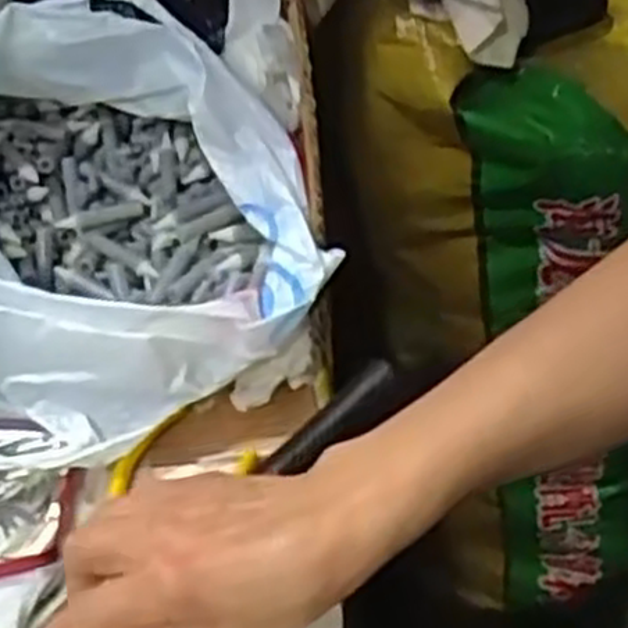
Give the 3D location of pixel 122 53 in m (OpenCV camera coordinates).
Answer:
(-0.102, -0.139, 0.534)

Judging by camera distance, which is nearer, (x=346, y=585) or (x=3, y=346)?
(x=346, y=585)

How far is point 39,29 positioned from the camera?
534mm

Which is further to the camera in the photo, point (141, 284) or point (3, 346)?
point (141, 284)

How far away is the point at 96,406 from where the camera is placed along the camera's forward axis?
493 millimetres

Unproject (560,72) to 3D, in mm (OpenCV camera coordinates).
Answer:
(139, -135, 569)

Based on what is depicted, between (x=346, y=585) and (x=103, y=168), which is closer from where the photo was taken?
(x=346, y=585)

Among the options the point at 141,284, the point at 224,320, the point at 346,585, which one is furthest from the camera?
the point at 141,284

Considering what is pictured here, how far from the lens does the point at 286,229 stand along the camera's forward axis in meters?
0.510

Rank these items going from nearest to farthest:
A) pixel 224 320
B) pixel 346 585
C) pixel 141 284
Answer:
pixel 346 585 < pixel 224 320 < pixel 141 284

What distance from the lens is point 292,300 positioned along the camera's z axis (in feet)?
1.610

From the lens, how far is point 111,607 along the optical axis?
396 millimetres

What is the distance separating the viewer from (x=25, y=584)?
1.533 ft

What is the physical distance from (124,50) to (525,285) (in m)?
0.271

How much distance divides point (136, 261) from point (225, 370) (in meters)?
0.105

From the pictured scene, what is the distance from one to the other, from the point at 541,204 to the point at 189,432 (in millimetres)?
226

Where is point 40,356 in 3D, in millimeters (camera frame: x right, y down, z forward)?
(-128, 19, 485)

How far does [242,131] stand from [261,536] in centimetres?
22.0

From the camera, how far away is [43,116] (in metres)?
0.629

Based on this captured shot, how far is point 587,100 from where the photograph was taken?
55.5cm

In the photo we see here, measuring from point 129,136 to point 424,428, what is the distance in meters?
0.291

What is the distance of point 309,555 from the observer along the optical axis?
39.3 centimetres

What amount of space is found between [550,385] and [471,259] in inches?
8.25
